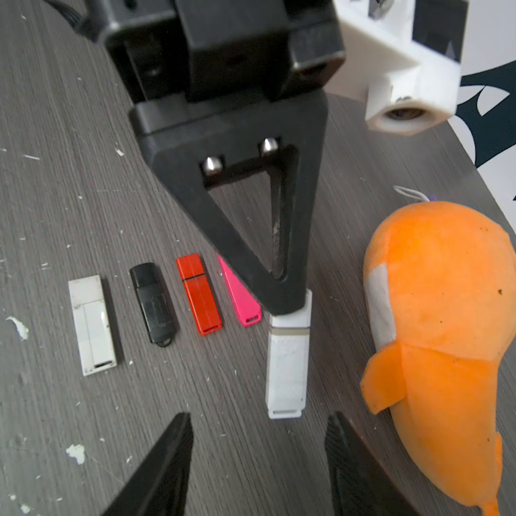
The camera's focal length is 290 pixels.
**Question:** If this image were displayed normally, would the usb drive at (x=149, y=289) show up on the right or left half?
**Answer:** Left

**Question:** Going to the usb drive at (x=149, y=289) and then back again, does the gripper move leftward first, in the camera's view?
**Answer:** Yes

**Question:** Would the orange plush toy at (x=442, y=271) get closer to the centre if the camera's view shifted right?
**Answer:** Yes

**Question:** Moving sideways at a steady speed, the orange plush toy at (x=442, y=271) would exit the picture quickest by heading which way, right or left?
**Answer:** Right

